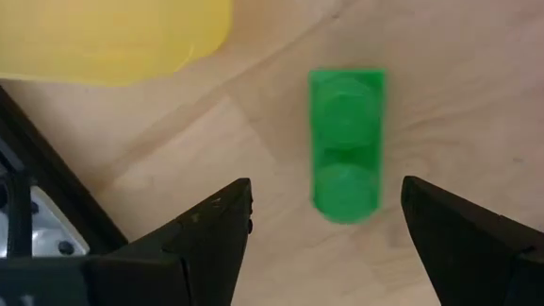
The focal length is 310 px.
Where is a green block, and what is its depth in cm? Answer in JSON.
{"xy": [346, 145], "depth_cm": 11.4}
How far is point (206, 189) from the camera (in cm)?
17.0
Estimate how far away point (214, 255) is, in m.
0.07
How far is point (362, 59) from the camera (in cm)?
13.6
